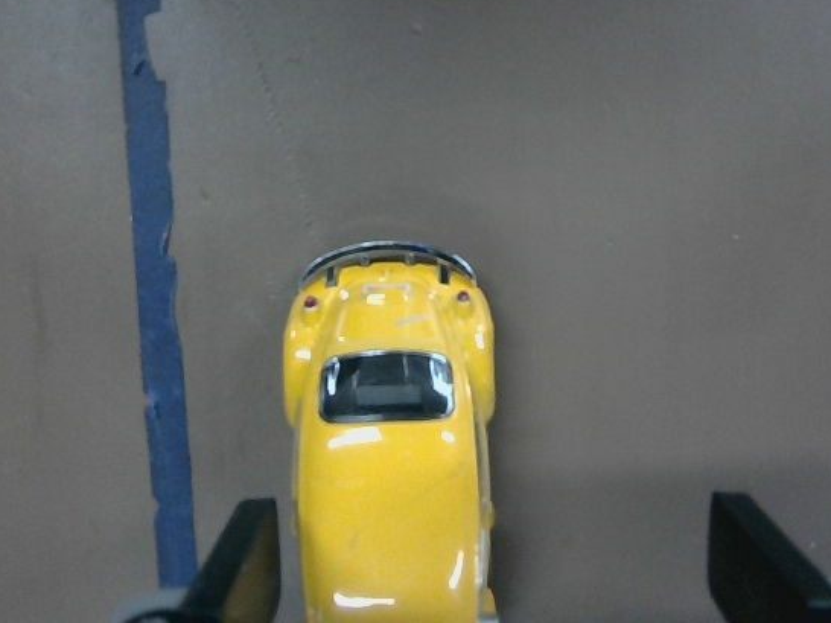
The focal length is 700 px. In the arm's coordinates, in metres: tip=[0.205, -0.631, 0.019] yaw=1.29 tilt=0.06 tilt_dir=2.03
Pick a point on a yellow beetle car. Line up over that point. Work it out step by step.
Yellow beetle car: pixel (388, 355)
Going straight down, the gripper lands at: (490, 517)
Offset right in the picture ≈ -0.023 m
Offset up in the picture ≈ 0.039 m
Picture right, in the arm's axes = (cos(yaw), sin(yaw)) = (cos(1.29), sin(1.29)) = (0.277, 0.961)
Picture up, in the arm's axes = (-sin(yaw), cos(yaw)) = (-0.961, 0.277)
Move = offset right * picture right + offset up * picture up = -0.023 * (0.277, 0.961) + 0.039 * (-0.961, 0.277) = (-0.044, -0.011) m
Target = tip + move = (0.205, -0.631) + (-0.044, -0.011) = (0.161, -0.642) m
Distance to move = sqrt((-0.044)^2 + (-0.011)^2) = 0.045 m
Lined up before the move (within 0.02 m)? 0.045 >= 0.02, so no
